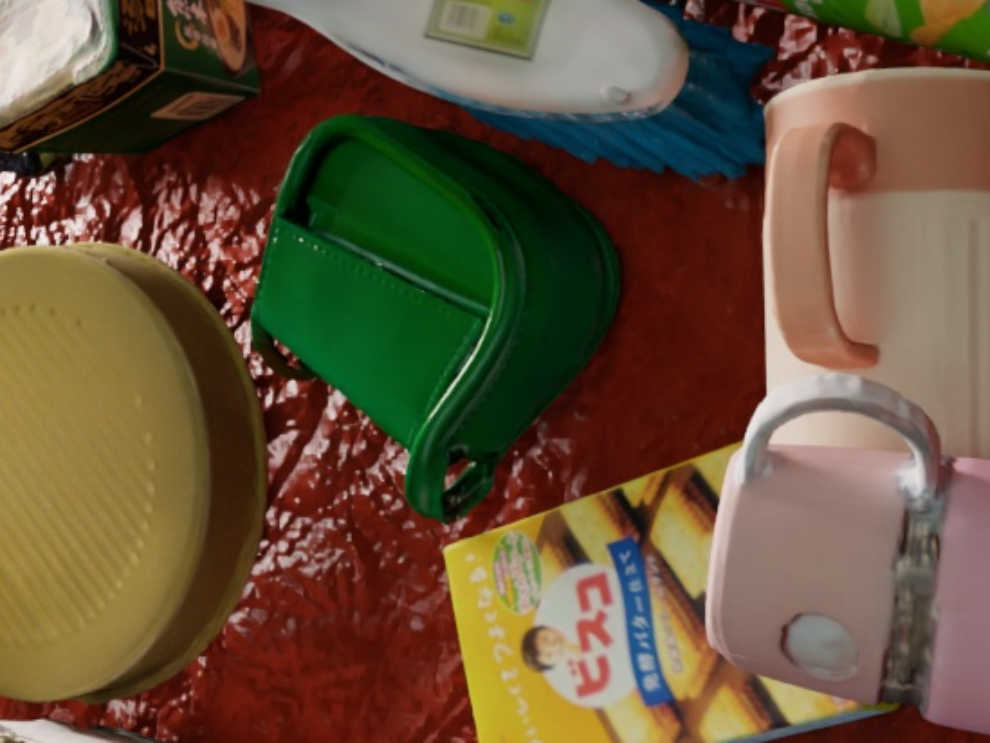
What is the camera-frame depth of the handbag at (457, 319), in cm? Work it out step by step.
Edges: (292, 157), (577, 377)
True size parallel to the image plane ≈ 13.1 cm
Apparent size = √((577 − 292)² + (377 − 157)²) = 360 px
Focal length ≈ 1650 px
Distance = focal length × true size ÷ apparent size = 1650 × 13.1 ÷ 360 = 60.0 cm
